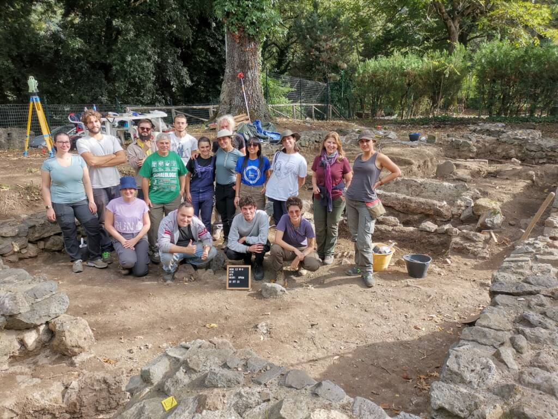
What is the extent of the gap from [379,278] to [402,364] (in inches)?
67.6

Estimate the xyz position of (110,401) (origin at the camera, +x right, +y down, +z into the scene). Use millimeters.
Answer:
(-1376, 1568, 3385)

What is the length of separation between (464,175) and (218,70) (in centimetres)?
1484

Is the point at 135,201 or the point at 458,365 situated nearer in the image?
the point at 458,365

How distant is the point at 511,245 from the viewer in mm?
6105

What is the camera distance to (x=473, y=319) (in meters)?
3.97

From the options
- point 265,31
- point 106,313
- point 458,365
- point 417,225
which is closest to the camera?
point 458,365

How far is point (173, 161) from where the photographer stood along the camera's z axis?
17.4 ft

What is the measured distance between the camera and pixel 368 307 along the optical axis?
4473mm

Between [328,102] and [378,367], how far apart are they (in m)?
17.5

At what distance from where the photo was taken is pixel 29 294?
156 inches

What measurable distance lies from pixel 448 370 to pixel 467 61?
680 inches

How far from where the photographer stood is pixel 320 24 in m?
23.7

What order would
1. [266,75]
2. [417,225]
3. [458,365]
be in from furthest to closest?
[266,75]
[417,225]
[458,365]

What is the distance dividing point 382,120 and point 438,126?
2.74 meters

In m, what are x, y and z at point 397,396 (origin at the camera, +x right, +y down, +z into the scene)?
(0.91, 1.43, 3.17)

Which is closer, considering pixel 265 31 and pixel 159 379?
pixel 159 379

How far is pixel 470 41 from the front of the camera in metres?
26.9

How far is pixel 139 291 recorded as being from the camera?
4848mm

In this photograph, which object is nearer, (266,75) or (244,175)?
(244,175)

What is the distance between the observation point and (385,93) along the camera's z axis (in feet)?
62.4

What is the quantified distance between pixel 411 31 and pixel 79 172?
25.1m

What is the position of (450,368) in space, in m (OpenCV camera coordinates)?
(1.15, 1.06, 2.77)
